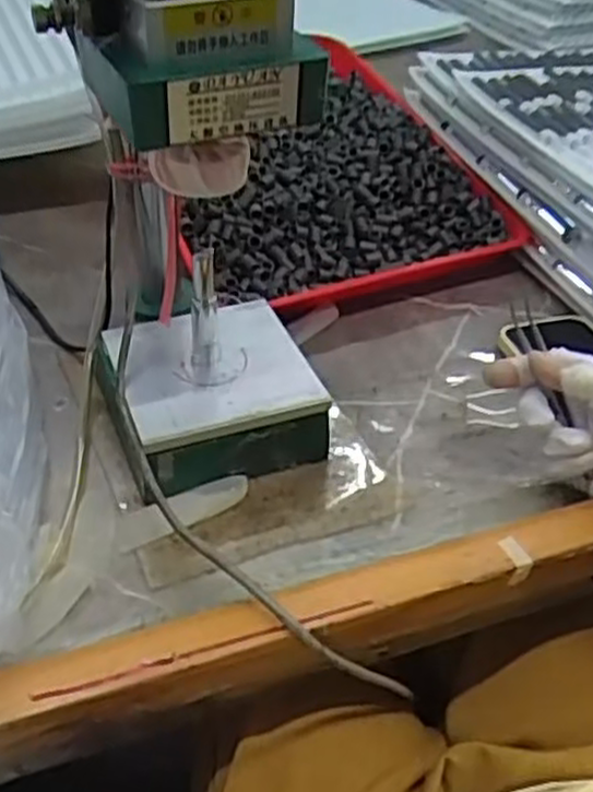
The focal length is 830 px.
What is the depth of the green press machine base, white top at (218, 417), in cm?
54.5
